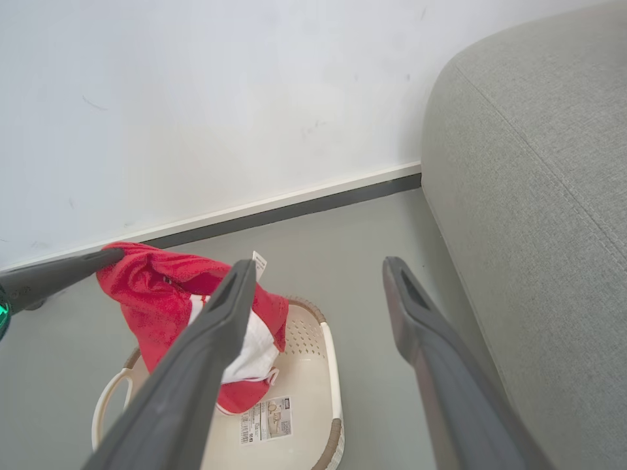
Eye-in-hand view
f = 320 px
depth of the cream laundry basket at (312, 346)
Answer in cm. About 46.6 centimetres
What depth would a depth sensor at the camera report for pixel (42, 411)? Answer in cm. About 60.5 centimetres
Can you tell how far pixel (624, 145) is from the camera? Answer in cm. About 20.8 centimetres
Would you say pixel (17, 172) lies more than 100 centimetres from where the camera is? No
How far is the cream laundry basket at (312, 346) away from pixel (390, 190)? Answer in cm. About 38.1 centimetres
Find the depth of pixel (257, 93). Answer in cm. About 54.2 centimetres
